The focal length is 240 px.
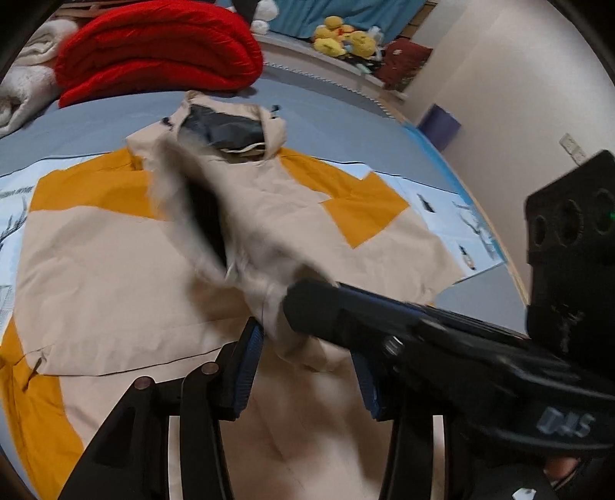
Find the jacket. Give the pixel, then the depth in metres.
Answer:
(115,269), 0.160 metres

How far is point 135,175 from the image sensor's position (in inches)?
7.67

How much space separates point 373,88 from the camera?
90.5 centimetres

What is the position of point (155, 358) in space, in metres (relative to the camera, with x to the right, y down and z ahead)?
(-0.120, 0.078, 0.146)

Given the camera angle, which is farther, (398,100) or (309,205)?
(398,100)

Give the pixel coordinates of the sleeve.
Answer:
[246,239]

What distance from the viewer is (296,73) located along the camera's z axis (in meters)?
0.763

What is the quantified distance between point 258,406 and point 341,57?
1229mm

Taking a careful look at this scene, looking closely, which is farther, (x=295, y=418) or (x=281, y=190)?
(x=281, y=190)

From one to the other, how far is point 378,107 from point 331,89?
26.4cm

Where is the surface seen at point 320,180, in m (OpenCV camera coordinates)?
(0.021, -0.123, 0.354)

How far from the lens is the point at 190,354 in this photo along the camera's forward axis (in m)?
0.161

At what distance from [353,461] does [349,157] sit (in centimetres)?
50.7

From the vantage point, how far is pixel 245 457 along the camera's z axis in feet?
0.430

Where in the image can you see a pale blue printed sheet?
[446, 208]

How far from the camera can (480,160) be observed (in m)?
0.859

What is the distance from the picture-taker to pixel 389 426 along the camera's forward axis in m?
0.186

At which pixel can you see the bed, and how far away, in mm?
[338,127], 544 mm

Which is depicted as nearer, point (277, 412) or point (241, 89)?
point (277, 412)

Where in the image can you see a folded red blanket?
(154,46)

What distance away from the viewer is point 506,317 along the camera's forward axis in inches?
16.31

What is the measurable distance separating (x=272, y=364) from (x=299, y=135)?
422 mm
